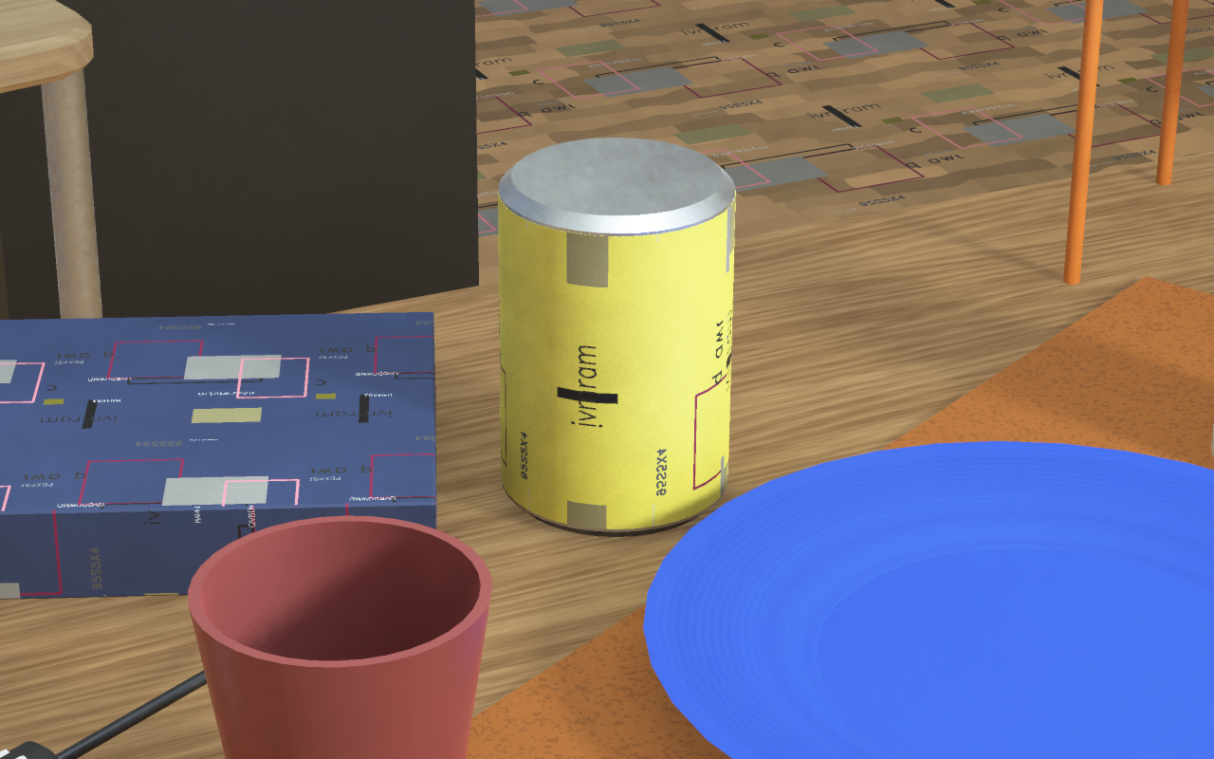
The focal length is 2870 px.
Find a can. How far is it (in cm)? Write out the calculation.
Position in the image: (616, 334)
Opposite edges: (616, 138), (616, 536)
Size in the image = 536 - 138 = 398 px
Real size ~ 12.7 cm
Distance from the camera = focal length * real size / size in the image = 2870 * 12.7 / 398 = 91.6 cm
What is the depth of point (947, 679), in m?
0.822
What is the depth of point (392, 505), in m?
0.866
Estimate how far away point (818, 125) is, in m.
3.005
